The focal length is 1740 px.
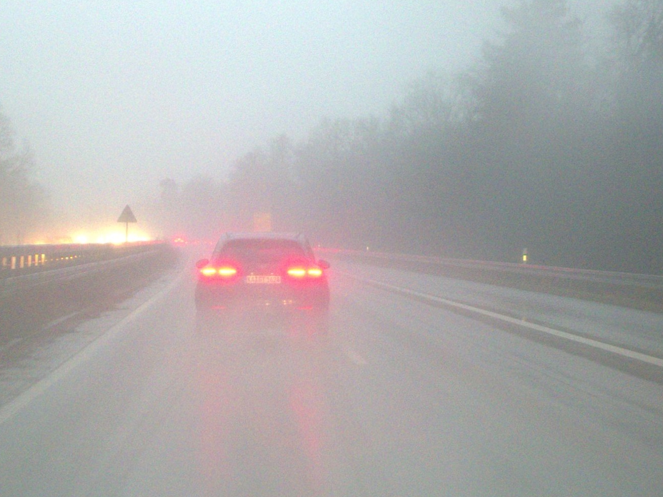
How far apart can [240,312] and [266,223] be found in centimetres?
120

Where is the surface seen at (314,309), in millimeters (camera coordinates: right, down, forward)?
(-220, 793, 22628)

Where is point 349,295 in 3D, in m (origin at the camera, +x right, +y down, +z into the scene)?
(0.24, 0.61, 22.88)

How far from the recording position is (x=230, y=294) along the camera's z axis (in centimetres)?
2270

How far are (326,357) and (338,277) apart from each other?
41.3 inches

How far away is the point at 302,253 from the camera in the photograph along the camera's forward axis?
22771mm

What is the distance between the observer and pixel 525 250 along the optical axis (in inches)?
2306

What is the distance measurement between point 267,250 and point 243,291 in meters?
0.62

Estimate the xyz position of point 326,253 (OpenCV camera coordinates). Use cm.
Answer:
(-6, 7, 2285)

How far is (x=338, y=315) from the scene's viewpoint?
74.9ft

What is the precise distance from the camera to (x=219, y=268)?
22.7 meters

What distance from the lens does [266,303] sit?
74.5ft

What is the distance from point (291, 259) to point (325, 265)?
17.9 inches

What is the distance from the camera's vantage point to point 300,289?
22.8 m

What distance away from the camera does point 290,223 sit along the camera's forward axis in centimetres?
2269

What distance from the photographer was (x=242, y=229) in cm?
2266

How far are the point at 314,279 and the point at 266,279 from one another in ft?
2.05

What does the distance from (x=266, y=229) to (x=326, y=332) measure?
1.55 meters
